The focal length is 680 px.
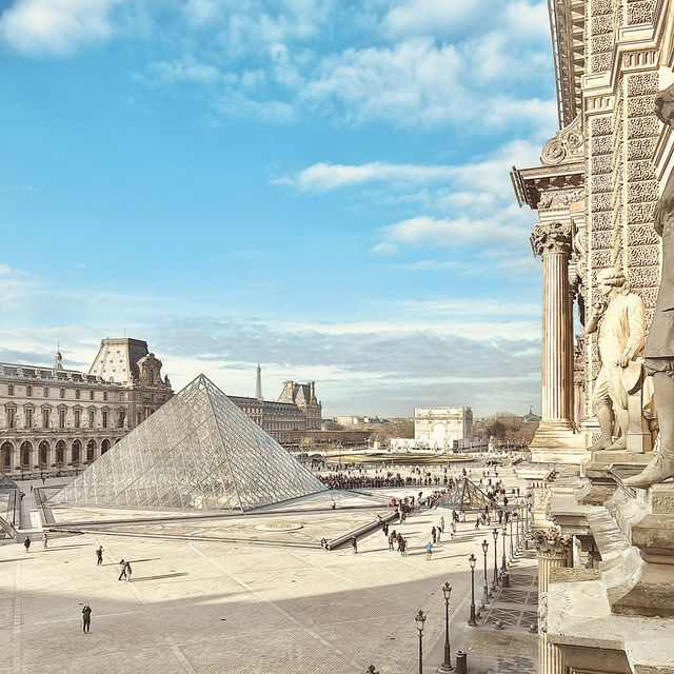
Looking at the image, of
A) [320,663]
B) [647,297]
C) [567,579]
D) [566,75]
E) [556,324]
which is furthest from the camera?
[566,75]

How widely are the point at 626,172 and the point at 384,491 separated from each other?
46983mm

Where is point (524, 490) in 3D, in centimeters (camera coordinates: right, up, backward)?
(1590, -1296, -5791)

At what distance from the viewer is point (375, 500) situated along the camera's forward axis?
1879 inches

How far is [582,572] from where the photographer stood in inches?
166

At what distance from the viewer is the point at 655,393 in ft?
12.4

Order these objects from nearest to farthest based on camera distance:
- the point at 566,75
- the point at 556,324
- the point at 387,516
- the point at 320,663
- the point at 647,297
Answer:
the point at 647,297 < the point at 320,663 < the point at 556,324 < the point at 566,75 < the point at 387,516

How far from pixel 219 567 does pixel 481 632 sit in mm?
11760

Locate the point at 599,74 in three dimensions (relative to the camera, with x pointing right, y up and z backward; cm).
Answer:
(577, 577, -1504)

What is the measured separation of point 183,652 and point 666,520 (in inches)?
610

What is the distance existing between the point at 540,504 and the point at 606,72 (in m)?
10.2

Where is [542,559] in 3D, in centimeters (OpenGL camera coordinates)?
(290, -314, -964)

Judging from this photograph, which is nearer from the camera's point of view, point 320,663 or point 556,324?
point 320,663

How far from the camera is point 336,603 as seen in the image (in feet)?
67.8

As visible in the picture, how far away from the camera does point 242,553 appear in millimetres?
29125

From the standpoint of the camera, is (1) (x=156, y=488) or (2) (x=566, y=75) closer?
(2) (x=566, y=75)

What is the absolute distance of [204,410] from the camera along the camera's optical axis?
50000mm

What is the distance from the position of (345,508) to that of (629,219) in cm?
3569

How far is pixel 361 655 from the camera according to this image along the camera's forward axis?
16.0 m

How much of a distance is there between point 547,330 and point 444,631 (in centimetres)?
858

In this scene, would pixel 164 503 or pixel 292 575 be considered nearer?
pixel 292 575

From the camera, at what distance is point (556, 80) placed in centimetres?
2638

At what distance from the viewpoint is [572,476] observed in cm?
1427
